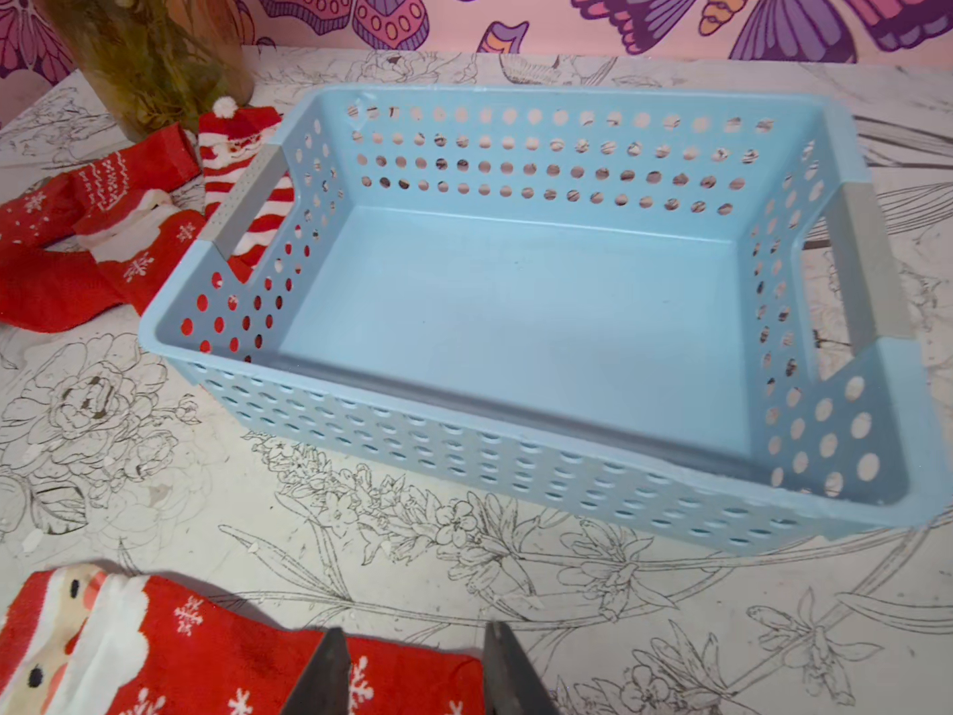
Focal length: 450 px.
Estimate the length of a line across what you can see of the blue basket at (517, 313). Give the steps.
True span ≈ 29.7 cm
Edges: (153, 302), (912, 329)
Apparent span = sqrt((912 - 153)^2 + (329 - 302)^2) = 759 px
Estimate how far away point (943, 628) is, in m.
0.181
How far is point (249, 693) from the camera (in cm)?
19.1
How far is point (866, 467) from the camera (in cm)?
14.9
